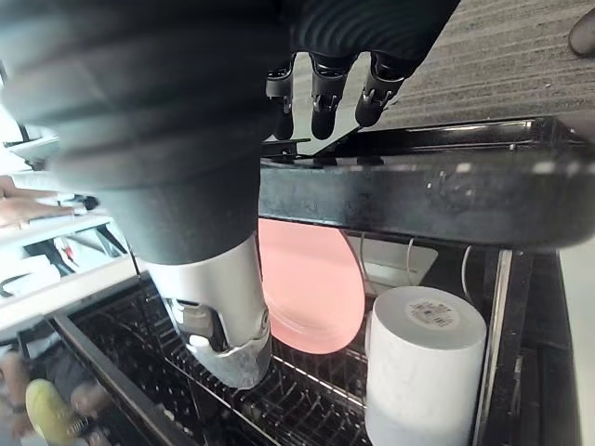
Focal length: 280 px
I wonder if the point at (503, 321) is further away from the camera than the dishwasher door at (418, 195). yes
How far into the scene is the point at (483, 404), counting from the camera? 143 mm from the camera.
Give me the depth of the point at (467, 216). 69 mm from the camera.
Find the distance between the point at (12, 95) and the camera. Approximately 38 mm.
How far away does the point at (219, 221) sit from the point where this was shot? Somewhere near 58 mm.
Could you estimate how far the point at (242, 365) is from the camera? About 84 mm from the camera.
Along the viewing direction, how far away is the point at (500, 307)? The depth is 127 mm.
